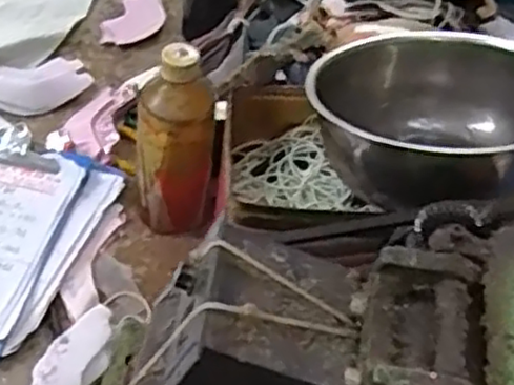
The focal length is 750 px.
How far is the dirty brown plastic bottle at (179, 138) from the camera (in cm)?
65.6
